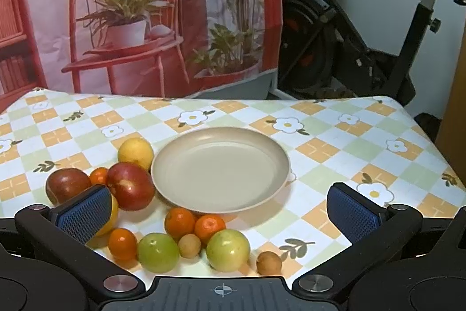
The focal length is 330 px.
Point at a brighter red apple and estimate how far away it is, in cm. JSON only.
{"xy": [129, 181], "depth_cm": 39.9}
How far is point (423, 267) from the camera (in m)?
0.06
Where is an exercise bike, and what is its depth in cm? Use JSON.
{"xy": [322, 49], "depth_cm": 143.7}
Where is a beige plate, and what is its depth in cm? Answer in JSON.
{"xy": [218, 169], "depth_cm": 49.0}
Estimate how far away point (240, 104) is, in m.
0.68
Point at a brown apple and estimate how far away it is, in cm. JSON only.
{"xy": [65, 183], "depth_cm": 39.1}
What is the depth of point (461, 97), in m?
0.71
